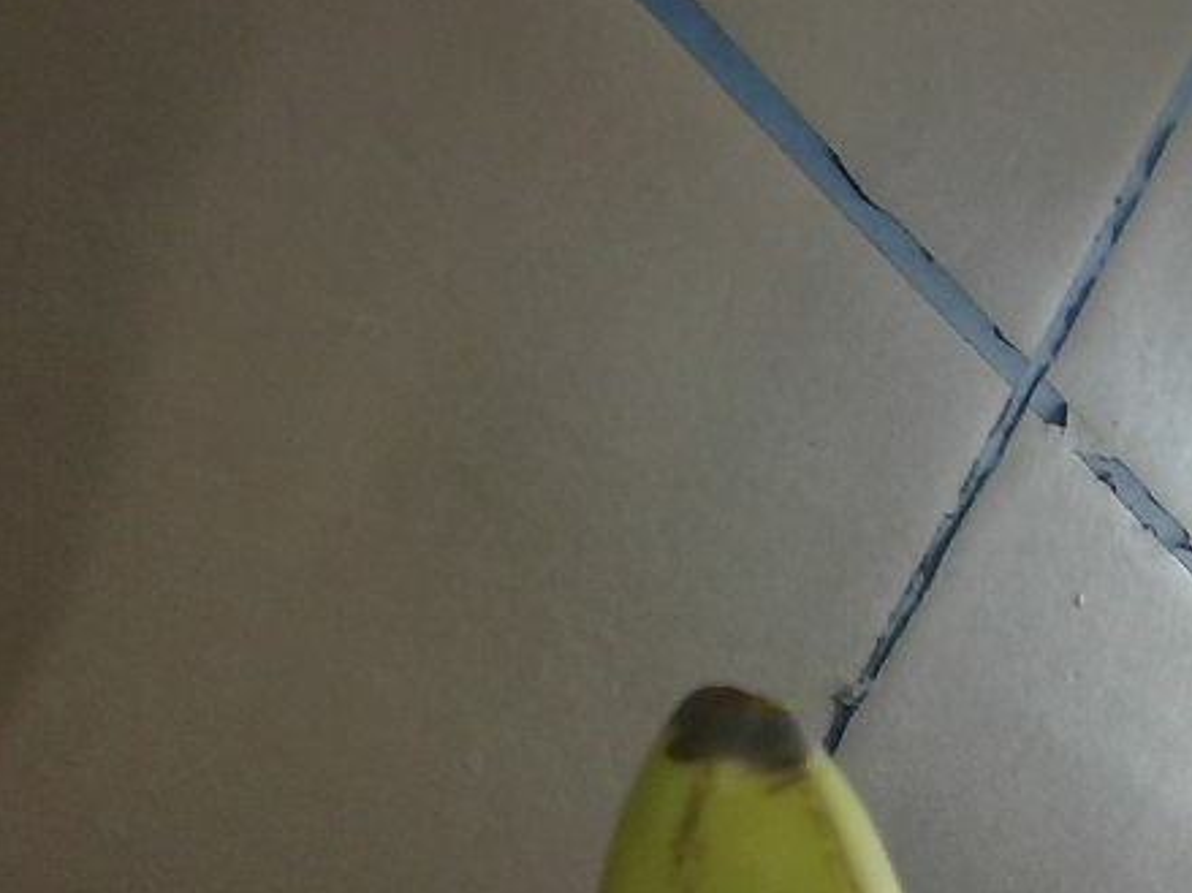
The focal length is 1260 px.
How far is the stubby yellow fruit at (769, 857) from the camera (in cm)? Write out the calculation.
Actual span ≈ 2.7 cm
Edges: (609, 857), (886, 857)
Apparent span = 886 - 609 = 277 px
Depth = focal length × actual span / apparent span = 1260 × 2.7 / 277 = 12.3 cm
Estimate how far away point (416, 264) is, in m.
0.262
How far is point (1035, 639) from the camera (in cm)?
42.3
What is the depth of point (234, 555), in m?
0.254
